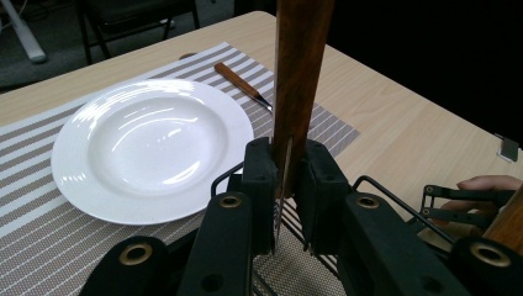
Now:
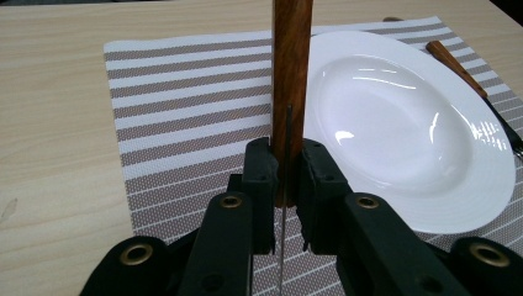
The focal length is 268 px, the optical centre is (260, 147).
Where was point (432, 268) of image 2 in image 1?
on the gripper
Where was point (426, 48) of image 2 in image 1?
[214, 70]
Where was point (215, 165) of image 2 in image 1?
[12, 238]
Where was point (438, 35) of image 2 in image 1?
[225, 56]
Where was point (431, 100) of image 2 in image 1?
[203, 115]
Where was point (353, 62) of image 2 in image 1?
[133, 108]
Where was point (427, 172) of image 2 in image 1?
[201, 172]
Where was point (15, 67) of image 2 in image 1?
out of view
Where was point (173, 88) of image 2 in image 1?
out of view
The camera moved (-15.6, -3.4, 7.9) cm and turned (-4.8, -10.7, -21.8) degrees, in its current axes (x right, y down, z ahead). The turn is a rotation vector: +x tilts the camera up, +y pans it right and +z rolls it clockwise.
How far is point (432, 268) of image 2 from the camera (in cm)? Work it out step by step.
In image 1: it moves with the camera, so can't triangulate
Depth: about 5.0 cm
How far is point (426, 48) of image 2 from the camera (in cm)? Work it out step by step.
In image 1: (214, 70)
Lens distortion: small
Without the rotation = (214, 70) rotated by (4.8, 10.7, 21.8) degrees = (300, 43)
Shift in x = 300 - 426 = -126 px
Pixels from centre = 300 - 260 = 40 px
Depth = (focal length * move right - pixels from centre * move ahead) / shift = (268 * (-15.6) - 40 * 7.9) / (-126) = (-4180.8 - 316) / (-126) = -4496.8 / (-126) = 35.7 cm
